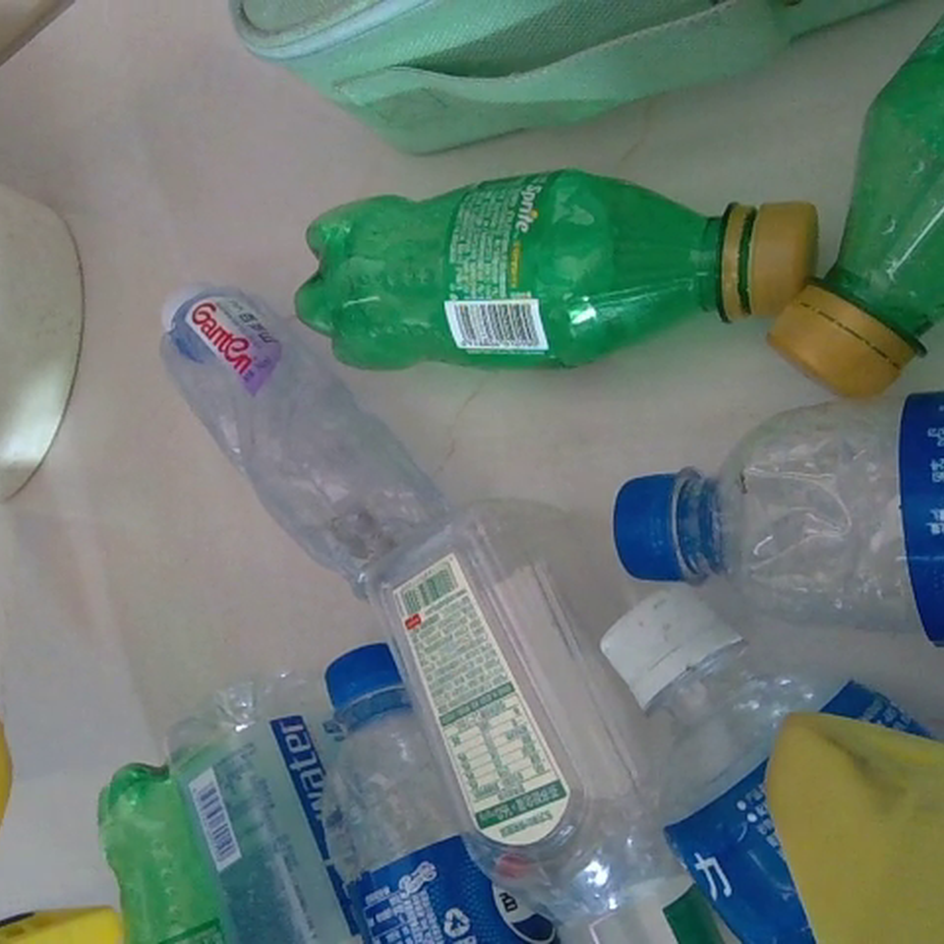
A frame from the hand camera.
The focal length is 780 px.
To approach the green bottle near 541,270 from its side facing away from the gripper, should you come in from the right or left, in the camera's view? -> right
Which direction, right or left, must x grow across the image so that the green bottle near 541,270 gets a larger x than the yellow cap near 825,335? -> left
